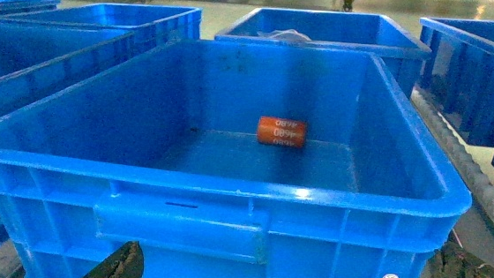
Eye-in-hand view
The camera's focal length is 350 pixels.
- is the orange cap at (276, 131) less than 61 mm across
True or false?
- True.
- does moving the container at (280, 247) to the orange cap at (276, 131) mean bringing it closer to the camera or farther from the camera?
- Farther.
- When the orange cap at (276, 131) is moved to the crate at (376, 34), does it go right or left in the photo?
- Right.
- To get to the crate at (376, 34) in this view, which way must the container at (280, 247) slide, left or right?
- Right.
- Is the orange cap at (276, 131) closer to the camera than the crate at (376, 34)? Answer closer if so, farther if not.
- Closer.
